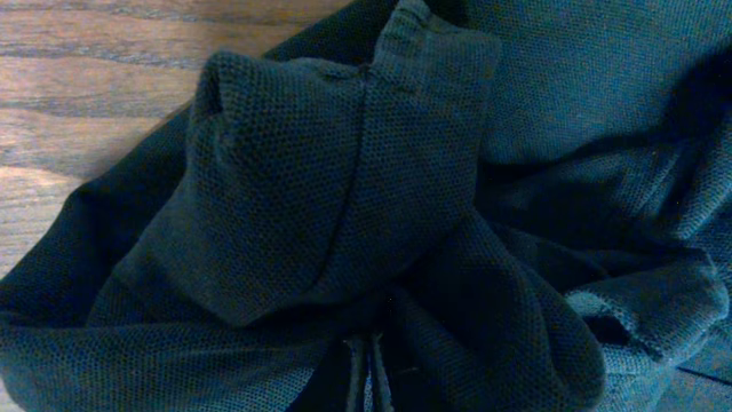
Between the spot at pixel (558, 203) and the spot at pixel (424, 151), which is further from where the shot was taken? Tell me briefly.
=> The spot at pixel (558, 203) is the more distant one.
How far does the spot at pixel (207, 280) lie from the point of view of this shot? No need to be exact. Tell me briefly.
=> That's 72 mm.
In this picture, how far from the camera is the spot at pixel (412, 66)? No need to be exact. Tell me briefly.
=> It's roughly 78 mm from the lens.
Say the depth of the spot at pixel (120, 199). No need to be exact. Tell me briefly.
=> Somewhere near 107 mm.
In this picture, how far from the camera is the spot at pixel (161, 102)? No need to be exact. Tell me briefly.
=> Maybe 114 mm.
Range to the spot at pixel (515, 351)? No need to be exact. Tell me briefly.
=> 71 mm, roughly.
